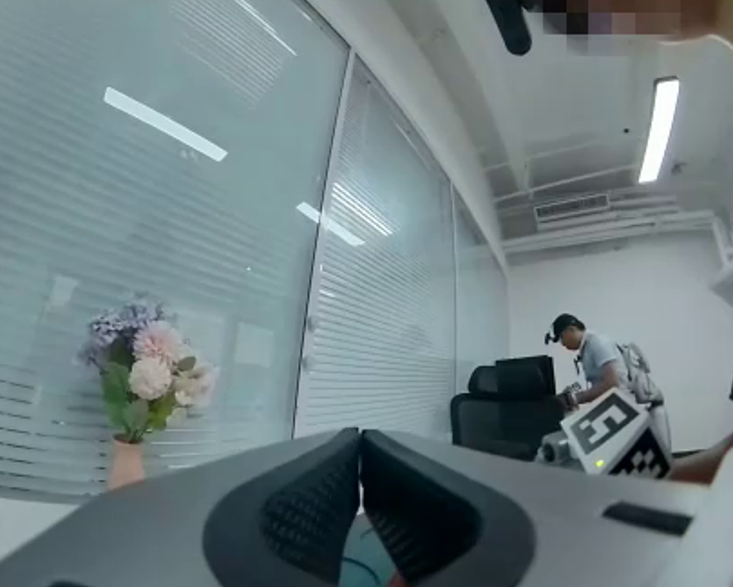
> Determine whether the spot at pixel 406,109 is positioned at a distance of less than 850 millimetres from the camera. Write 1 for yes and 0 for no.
0
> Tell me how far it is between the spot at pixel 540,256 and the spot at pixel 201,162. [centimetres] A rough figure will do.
They're about 411 centimetres apart.
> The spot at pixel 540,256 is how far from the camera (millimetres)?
The camera is 3484 millimetres from the spot at pixel 540,256.
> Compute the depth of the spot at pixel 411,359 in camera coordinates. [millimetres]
The spot at pixel 411,359 sits about 1077 millimetres away.
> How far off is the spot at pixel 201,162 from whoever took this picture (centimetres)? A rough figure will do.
Maybe 47 centimetres.
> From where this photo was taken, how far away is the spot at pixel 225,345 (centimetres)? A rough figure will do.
It's about 49 centimetres away.
